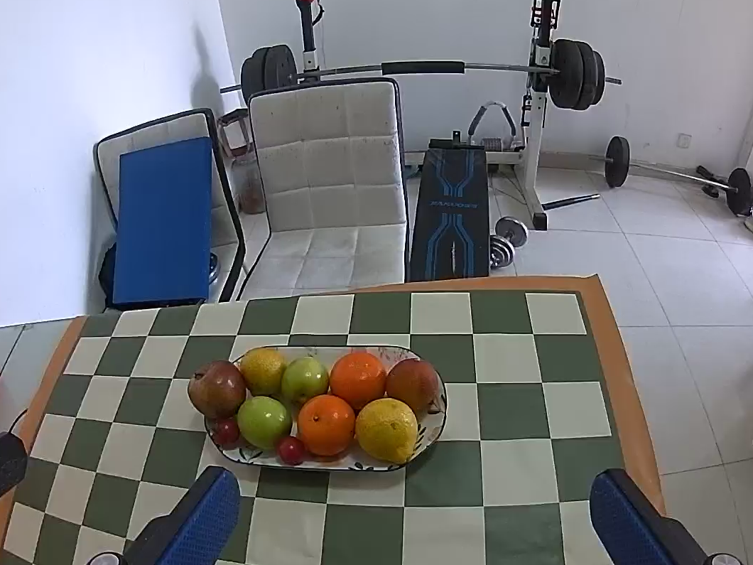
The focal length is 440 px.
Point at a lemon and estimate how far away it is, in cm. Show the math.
Location: (386, 430)
Edge pixels: (356, 417), (418, 442)
Apparent size = sqrt((418 - 356)^2 + (442 - 417)^2) = 67 px
True size: about 6.5 cm
Distance from the camera = focal length * true size / apparent size = 440 * 6.5 / 67 = 42.7 cm
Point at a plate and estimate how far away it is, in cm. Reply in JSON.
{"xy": [438, 426], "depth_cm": 45.1}
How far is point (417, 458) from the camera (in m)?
0.459
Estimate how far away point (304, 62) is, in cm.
154.2
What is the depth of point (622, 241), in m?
1.840
